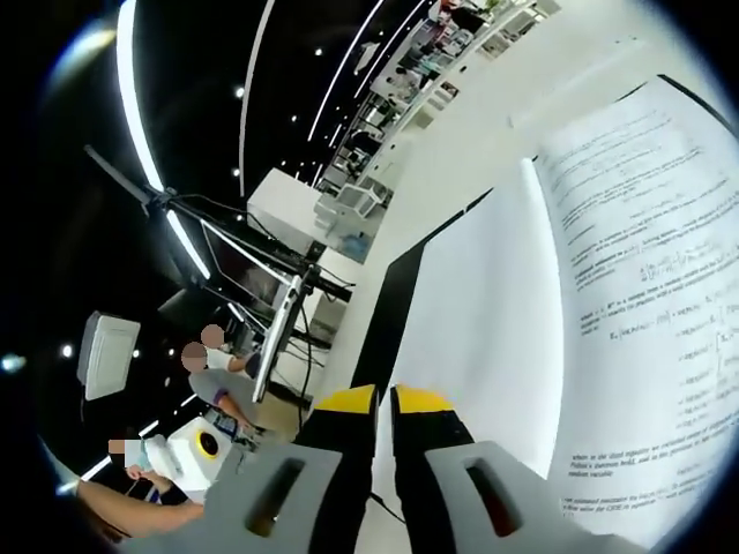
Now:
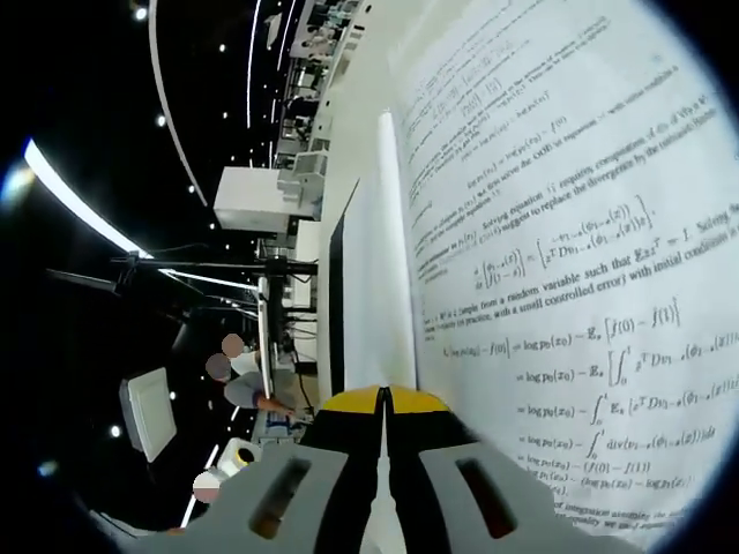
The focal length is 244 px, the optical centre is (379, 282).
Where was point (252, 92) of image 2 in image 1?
[324, 109]
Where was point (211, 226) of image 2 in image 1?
[238, 218]
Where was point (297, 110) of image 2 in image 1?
[359, 142]
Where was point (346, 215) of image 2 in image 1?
[433, 241]
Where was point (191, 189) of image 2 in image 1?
[235, 173]
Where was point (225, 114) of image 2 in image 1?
[294, 118]
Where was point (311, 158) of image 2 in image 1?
[356, 194]
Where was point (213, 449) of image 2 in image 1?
[153, 421]
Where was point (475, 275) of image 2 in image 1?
[642, 276]
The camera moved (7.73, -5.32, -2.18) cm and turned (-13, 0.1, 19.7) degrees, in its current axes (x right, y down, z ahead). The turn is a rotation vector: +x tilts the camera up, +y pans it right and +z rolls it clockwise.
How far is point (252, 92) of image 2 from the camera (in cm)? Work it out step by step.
Match in image 1: (324, 109)
Lens distortion: too large to triangulate
Depth: about 345.7 cm
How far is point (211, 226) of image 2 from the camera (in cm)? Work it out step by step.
Match in image 1: (238, 218)
Lens distortion: too large to triangulate
Depth: about 395.6 cm
